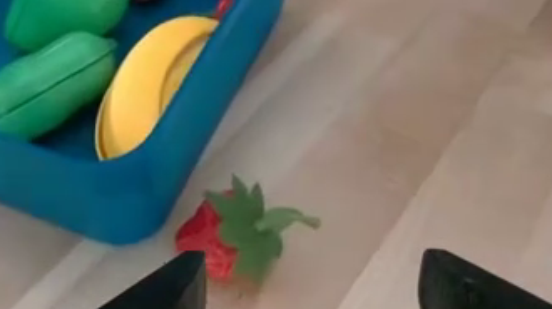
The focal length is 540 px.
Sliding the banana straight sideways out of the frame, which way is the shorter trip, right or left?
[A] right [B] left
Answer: [B]
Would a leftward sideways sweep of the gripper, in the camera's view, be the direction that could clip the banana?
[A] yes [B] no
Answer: [A]
